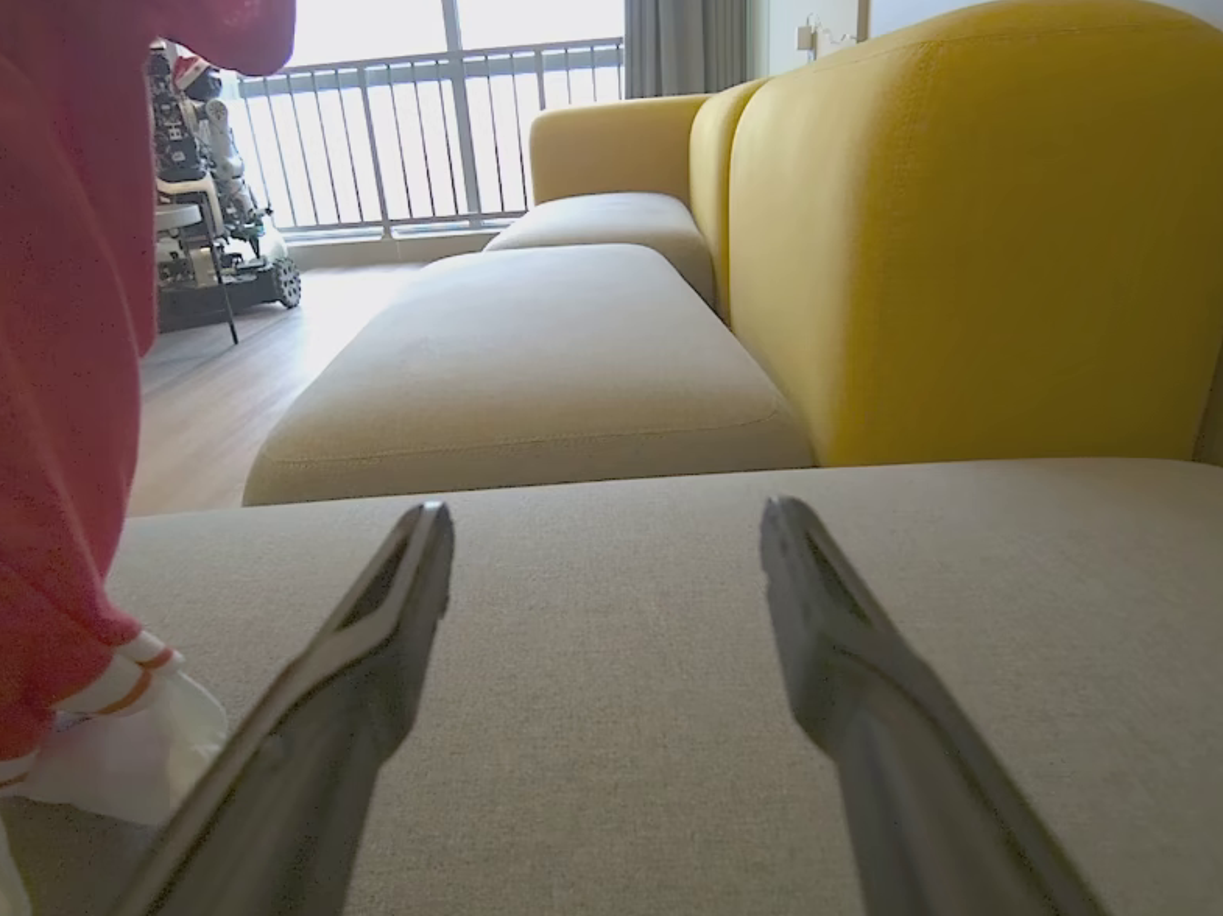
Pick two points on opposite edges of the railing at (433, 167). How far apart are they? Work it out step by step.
Real size ≈ 74.3 cm
Opposite edges: (424, 55), (439, 228)
Size in pixels = √((439 − 424)² + (228 − 55)²) = 174 px
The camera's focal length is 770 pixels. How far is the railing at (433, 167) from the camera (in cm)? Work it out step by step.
Distance from the camera = focal length × real size ÷ size in pixels = 770 × 74.3 ÷ 174 = 328.8 cm
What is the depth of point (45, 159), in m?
0.19
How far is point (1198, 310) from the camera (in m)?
0.55
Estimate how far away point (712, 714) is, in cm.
30.5
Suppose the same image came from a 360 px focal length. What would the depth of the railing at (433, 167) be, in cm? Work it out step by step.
Distance from the camera = focal length × real size ÷ size in pixels = 360 × 74.3 ÷ 174 = 153.7 cm
